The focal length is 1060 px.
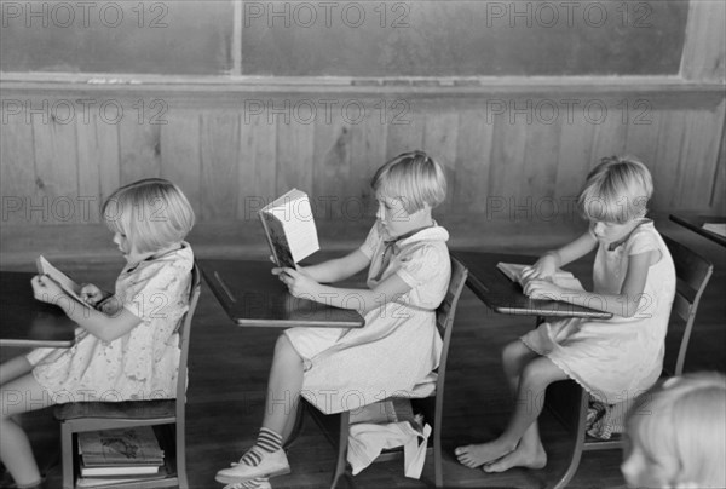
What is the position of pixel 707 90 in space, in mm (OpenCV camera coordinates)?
(1914, -858, 5898)

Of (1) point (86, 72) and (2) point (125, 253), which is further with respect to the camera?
(1) point (86, 72)

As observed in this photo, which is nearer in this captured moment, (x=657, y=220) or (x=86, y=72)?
(x=86, y=72)

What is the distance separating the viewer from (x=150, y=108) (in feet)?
16.9

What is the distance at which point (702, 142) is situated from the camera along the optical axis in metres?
6.06

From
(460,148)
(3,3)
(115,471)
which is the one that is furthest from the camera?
(460,148)

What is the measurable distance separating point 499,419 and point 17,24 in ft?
9.25

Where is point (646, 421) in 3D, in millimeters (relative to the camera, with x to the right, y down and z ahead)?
(457, 285, 1707)

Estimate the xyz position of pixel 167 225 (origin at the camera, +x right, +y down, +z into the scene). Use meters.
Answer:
(-0.56, -0.05, 3.04)

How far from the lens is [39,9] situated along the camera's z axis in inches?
192

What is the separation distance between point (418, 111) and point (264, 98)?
32.3 inches

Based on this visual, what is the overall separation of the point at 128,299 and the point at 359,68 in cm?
271

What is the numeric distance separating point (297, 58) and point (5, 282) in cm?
245

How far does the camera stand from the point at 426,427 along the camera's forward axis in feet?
10.9

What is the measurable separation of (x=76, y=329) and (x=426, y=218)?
1.12 meters

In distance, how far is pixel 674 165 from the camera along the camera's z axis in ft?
20.0

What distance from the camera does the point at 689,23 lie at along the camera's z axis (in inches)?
229

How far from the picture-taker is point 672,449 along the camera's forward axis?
1662mm

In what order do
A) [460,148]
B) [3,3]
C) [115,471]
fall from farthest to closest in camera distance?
[460,148] > [3,3] > [115,471]

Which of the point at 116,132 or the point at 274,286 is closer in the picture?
the point at 274,286

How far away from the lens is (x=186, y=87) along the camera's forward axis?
16.9 ft

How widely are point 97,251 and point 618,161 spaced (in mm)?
2886

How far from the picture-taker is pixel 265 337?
15.3 feet
